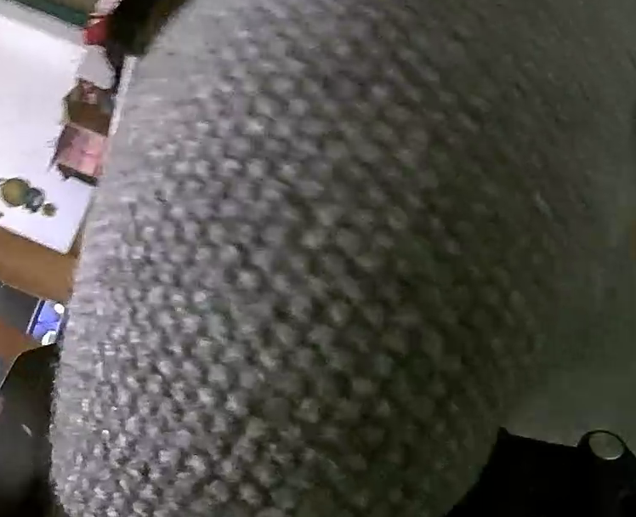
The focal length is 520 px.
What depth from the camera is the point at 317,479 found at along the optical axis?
6.3cm

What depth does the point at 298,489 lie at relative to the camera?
0.062 metres

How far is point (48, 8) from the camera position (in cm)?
196.5

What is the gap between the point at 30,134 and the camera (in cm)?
204.6

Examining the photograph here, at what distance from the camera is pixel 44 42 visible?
80.95 inches

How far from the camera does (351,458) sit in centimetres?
6.3

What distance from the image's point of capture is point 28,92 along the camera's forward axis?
6.699 feet

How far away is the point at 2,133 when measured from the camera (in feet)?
6.559

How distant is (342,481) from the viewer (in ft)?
0.207
